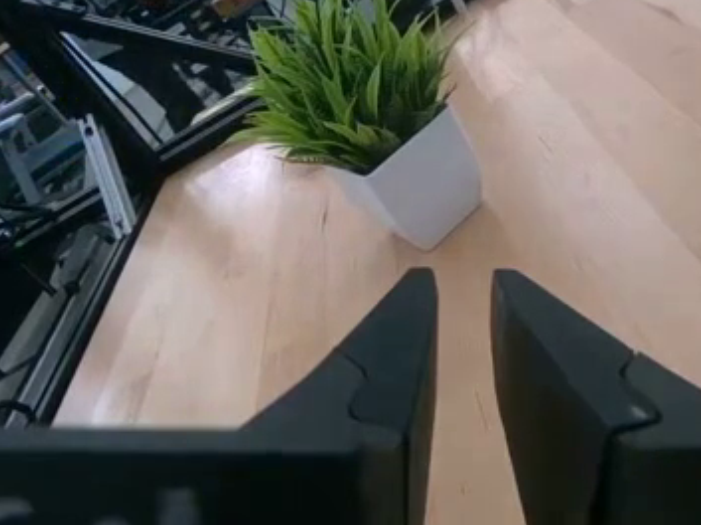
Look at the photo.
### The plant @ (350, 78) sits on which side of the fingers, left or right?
left

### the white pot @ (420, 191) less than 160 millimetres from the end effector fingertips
nope

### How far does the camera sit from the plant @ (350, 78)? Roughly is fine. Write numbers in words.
three hundred sixty-one millimetres

